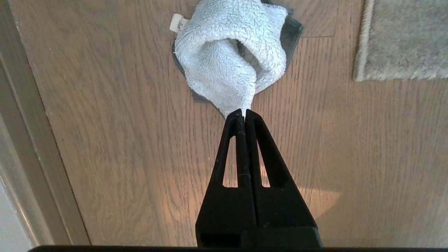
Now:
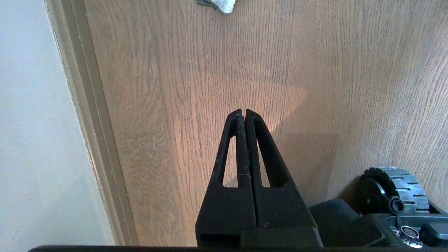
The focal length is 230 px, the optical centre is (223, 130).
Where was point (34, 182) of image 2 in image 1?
out of view
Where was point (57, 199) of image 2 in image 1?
out of view
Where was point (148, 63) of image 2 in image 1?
[132, 167]
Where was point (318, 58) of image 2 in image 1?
[355, 157]
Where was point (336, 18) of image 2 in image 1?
[381, 112]
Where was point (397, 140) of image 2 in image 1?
out of view
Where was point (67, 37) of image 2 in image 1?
[12, 159]
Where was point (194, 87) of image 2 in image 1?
[192, 192]
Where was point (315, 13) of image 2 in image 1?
[353, 107]
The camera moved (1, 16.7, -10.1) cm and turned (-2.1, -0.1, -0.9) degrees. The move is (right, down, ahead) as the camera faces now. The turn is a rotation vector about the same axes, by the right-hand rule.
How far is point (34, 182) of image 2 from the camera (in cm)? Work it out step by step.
In image 1: out of view, so can't triangulate
Estimated depth ≈ 31.8 cm
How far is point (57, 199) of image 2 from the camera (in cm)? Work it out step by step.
In image 1: out of view, so can't triangulate
Estimated depth ≈ 36.5 cm
